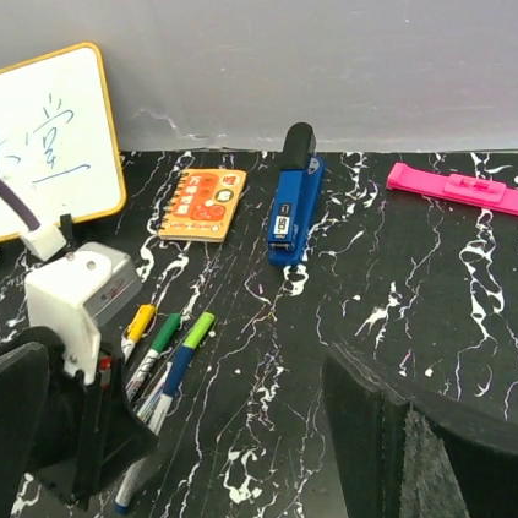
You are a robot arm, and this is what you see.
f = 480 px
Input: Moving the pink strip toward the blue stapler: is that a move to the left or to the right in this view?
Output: left
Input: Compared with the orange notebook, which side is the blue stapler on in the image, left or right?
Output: right
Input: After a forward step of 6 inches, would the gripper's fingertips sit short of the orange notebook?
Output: yes
